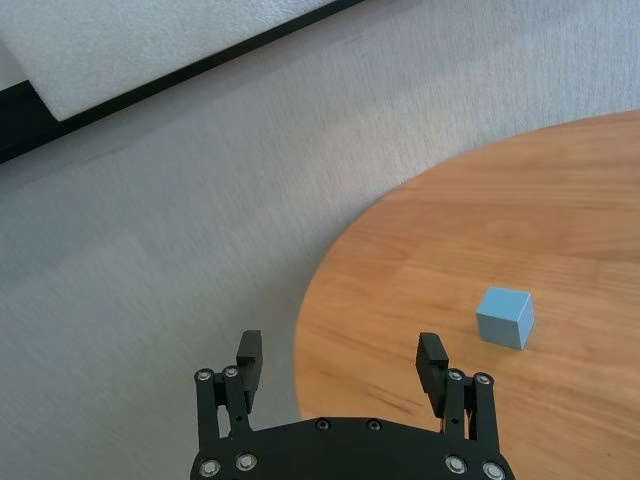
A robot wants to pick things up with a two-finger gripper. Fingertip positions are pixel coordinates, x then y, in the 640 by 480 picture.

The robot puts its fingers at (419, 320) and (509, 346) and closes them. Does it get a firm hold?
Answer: No

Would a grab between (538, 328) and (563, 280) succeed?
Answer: No

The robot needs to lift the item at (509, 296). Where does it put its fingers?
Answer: [[472, 317], [545, 333]]

